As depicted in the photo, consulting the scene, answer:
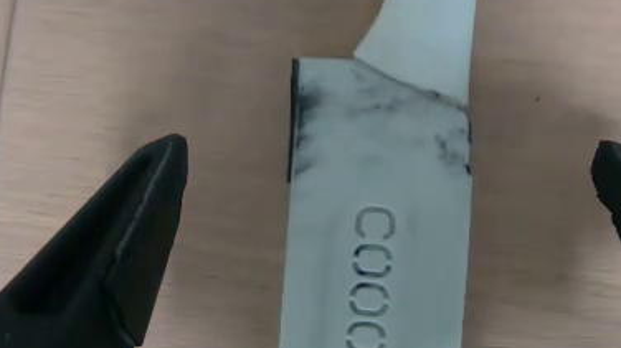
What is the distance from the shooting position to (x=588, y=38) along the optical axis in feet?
0.432

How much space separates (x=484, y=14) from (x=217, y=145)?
0.248 ft

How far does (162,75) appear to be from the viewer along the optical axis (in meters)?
0.137

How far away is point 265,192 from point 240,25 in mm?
42

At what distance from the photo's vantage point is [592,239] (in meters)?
0.131

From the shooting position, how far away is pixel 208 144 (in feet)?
0.451

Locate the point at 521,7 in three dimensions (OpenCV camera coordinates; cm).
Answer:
(5.4, -4.2, 13.3)

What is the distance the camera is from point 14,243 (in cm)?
14.0

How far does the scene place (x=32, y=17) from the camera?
138 millimetres

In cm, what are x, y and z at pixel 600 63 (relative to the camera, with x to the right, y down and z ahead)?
(7.4, -2.8, 13.2)

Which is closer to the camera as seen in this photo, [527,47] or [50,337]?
[50,337]

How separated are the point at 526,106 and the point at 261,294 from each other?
82 mm

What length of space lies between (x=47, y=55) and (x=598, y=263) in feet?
0.483

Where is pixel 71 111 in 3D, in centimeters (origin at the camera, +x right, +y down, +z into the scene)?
(-5.9, -1.6, 13.9)

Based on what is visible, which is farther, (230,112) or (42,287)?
(230,112)

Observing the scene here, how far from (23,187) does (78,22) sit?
0.043 metres

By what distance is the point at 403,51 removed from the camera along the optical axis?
0.120 metres

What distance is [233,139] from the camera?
13.7cm

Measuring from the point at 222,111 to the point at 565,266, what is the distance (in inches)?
3.73

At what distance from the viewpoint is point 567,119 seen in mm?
132
